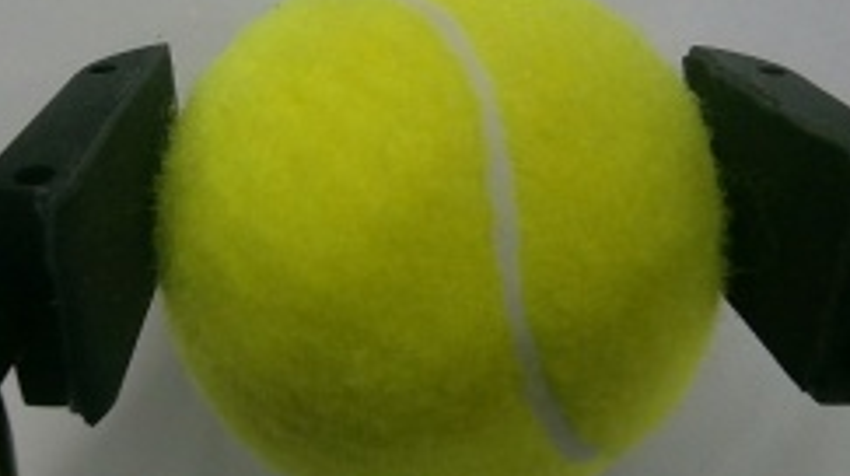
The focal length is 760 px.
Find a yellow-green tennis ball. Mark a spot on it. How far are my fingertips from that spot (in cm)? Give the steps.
Where the fingertips would meet: pixel (411, 132), depth ≈ 10.8 cm
Yellow-green tennis ball: pixel (442, 204), depth ≈ 7.7 cm
Ahead = object depth − fingertip depth = 7.7 − 10.8 = -3.1 cm
Right of the fingertips ≈ 0.2 cm
Down from the fingertips ≈ 0.9 cm
Straight-line distance = √(ahead² + right² + down²) = √((-3.1)² + 0.2² + 0.9²) = 3.2 cm
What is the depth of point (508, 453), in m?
0.08
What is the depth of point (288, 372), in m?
0.08
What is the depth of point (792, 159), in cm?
8.5
